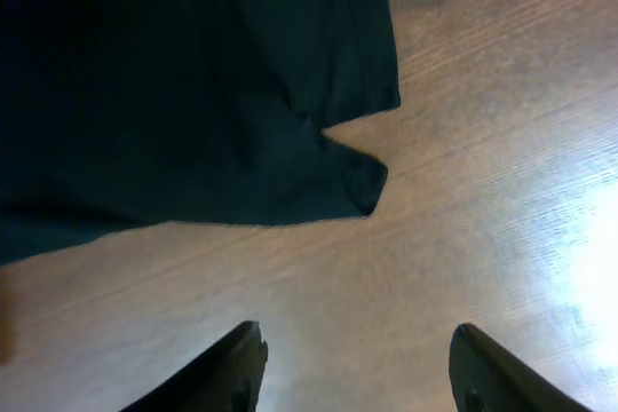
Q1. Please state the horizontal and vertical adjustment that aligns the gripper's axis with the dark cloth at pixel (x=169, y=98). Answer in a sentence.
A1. Shift it 107 mm to the left and 39 mm up.

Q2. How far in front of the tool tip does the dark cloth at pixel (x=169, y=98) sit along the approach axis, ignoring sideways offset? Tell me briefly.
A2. About 144 mm.

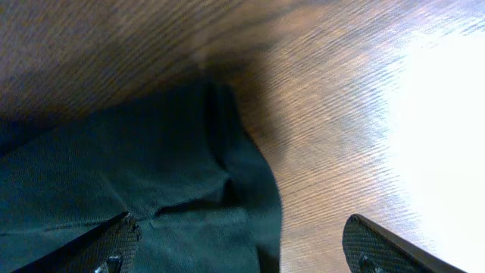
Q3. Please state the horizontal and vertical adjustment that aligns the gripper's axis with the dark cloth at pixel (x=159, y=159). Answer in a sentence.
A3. Shift it 46 mm to the left and 0 mm up.

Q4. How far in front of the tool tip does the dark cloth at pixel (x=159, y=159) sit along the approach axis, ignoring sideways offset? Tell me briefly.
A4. About 50 mm.

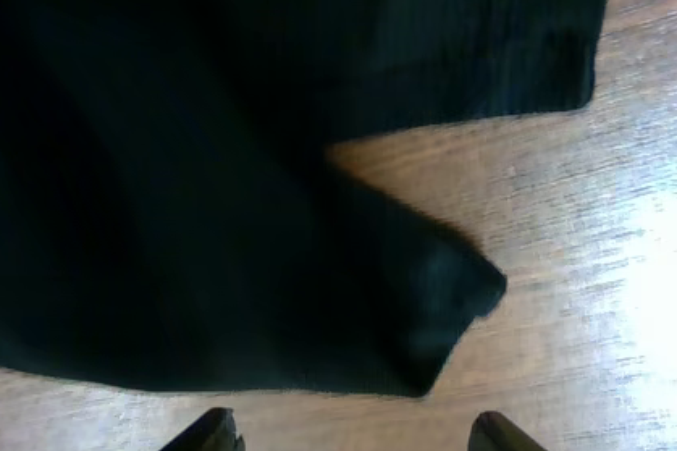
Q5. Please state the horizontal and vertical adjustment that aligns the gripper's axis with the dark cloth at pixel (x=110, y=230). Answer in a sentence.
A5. Shift it 47 mm to the left and 31 mm up.

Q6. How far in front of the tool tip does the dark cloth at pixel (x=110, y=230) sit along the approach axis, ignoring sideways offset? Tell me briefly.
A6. About 22 mm.

